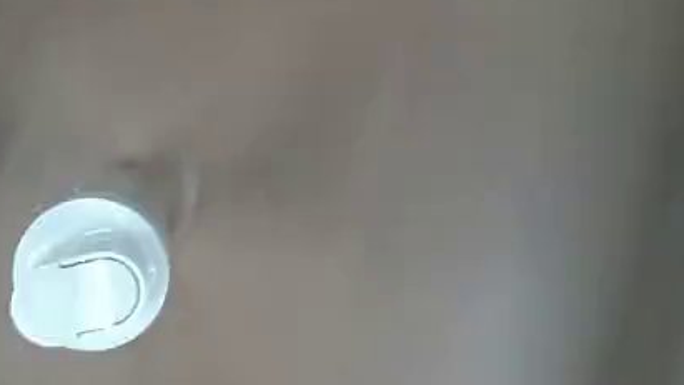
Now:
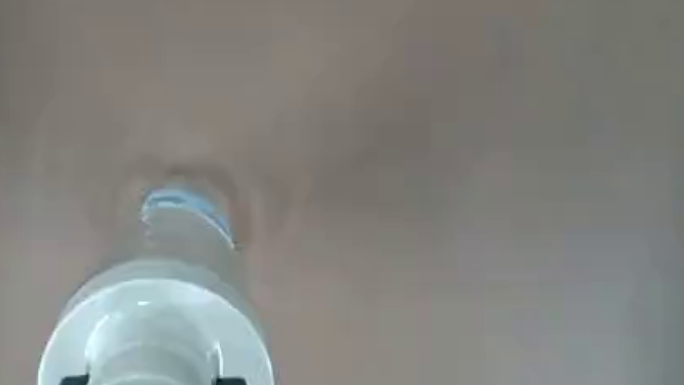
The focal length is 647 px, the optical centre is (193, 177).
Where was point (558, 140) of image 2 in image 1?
[469, 71]
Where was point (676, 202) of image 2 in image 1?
[560, 126]
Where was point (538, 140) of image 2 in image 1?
[453, 71]
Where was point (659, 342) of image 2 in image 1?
[543, 240]
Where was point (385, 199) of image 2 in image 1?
[326, 114]
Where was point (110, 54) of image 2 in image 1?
out of view
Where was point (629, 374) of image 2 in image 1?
[518, 266]
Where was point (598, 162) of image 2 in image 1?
[500, 91]
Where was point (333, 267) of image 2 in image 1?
[282, 169]
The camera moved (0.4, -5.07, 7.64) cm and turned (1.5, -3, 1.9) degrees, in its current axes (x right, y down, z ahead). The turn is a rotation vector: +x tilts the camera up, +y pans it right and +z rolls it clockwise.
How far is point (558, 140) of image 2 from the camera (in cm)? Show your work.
In image 1: (469, 71)
Lens distortion: small
Corrected for the turn = (469, 71) rotated by (-1.5, 3, -1.9) degrees = (505, 76)
Parallax in y = 76 - 140 = -64 px
Pixels from centre = 76 - 177 = -101 px
Depth = (focal length * move down - pixels from centre * move ahead) / parallax = (647 * (-5.07) - (-101) * 7.64) / (-64) = (-3280.29 - (-771.64)) / (-64) = -2508.65 / (-64) = 39.2 cm
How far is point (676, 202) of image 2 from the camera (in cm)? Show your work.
In image 1: (560, 126)
Lens distortion: small
Corrected for the turn = (560, 126) rotated by (-1.5, 3, -1.9) degrees = (604, 129)
Parallax in y = 129 - 202 = -73 px
Pixels from centre = 129 - 177 = -48 px
Depth = (focal length * move down - pixels from centre * move ahead) / parallax = (647 * (-5.07) - (-48) * 7.64) / (-73) = (-3280.29 - (-366.72)) / (-73) = -2913.57 / (-73) = 39.9 cm
